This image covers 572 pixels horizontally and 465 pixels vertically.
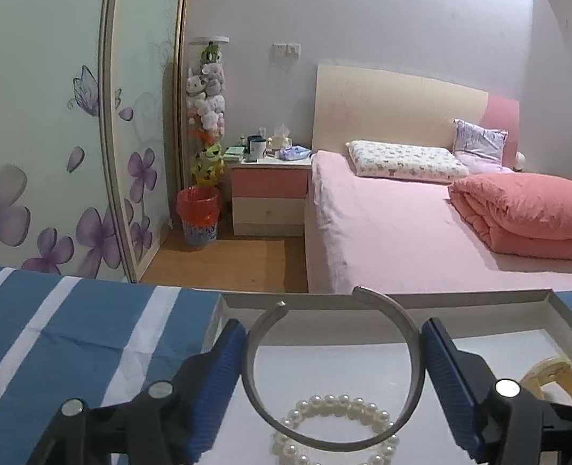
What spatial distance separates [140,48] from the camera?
52.71 inches

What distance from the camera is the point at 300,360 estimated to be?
23.6 cm

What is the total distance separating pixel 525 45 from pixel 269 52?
1.875m

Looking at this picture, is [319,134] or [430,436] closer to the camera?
[430,436]

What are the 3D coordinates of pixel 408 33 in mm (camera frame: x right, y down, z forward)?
(739, -1308, 1734)

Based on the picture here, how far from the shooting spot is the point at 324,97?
189.4 centimetres

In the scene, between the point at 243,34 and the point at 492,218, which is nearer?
the point at 492,218

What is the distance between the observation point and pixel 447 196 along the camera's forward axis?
1.488m

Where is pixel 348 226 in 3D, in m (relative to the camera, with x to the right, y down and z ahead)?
(0.223, -0.023, 1.158)

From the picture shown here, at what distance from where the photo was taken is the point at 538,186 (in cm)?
99.1

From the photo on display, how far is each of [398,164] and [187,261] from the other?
48.90 inches

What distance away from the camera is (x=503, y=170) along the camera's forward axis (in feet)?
6.016

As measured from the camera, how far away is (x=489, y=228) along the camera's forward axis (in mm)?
1071

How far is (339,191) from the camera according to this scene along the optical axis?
1457 millimetres

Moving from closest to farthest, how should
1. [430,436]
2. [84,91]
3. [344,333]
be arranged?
1. [430,436]
2. [344,333]
3. [84,91]

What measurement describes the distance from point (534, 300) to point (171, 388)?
33.8 centimetres

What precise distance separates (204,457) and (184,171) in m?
2.129
